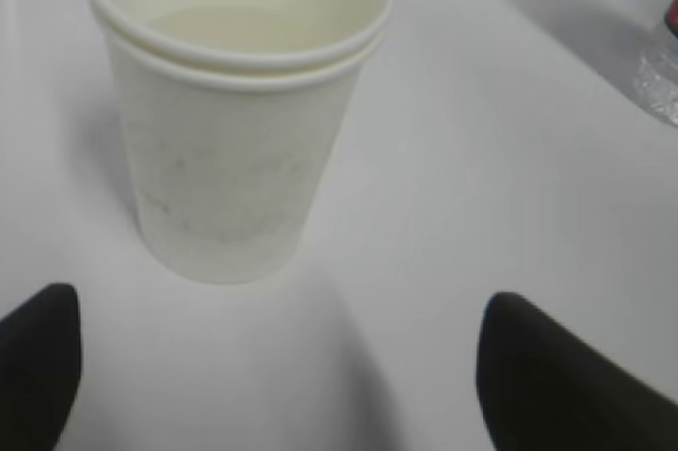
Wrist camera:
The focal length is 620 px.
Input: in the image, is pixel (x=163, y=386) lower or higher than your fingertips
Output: lower
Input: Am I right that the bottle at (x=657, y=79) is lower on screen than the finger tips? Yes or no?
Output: no
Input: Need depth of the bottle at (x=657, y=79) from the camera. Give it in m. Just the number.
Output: 0.268
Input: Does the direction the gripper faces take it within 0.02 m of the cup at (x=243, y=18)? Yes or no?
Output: no
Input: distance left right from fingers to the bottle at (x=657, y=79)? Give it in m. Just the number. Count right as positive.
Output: 0.161
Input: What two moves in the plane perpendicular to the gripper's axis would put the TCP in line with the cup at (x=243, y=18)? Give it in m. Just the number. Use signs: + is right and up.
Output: [-0.012, 0.046]
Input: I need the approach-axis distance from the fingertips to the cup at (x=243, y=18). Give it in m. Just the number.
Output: 0.077
